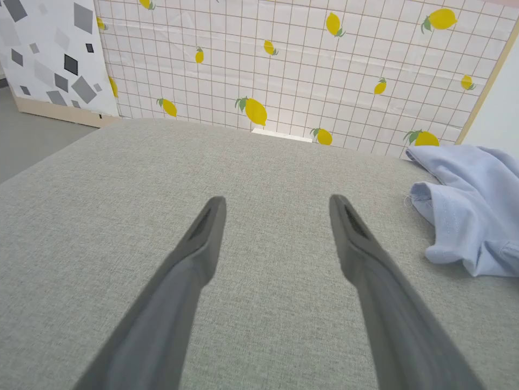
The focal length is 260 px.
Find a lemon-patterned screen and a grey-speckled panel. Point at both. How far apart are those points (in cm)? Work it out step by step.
Lemon-patterned screen: at (302, 65), depth ≈ 82.7 cm
Grey-speckled panel: at (42, 54), depth ≈ 99.7 cm
Offset in the image plane ≈ 100.2 cm
Depth offset = 99.7 − 82.7 = 17.0 cm
Straight-line distance = √(offset in the image plane² + depth offset²) = √(100.2² + 17.0²) = 101.6 cm
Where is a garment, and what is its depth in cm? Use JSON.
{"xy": [507, 216], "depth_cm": 29.8}
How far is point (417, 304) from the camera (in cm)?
6.1
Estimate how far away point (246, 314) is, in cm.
18.6
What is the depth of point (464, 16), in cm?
67.0
